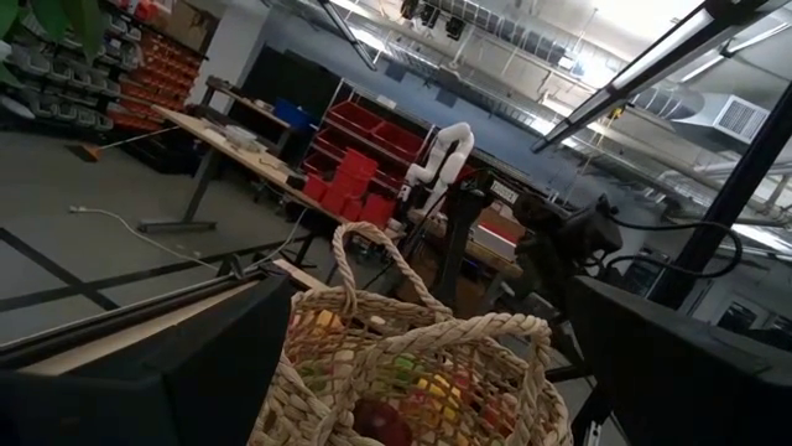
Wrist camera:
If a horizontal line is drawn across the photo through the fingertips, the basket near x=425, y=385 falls below it.
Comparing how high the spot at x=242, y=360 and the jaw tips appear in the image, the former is lower.
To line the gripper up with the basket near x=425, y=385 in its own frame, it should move 2.0cm right and 29.5cm down.
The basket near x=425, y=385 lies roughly 42.1cm from the fingertips.
